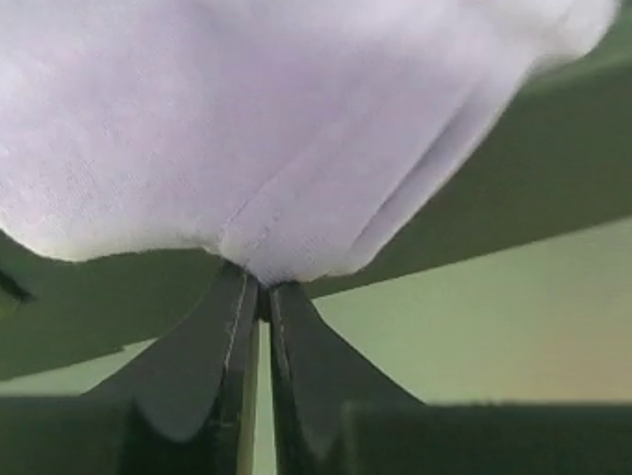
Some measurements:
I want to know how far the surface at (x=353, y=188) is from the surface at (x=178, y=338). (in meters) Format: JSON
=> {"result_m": 0.086}
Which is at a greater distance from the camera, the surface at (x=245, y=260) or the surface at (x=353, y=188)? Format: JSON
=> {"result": "surface at (x=353, y=188)"}
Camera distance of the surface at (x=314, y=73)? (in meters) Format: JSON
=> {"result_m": 0.170}
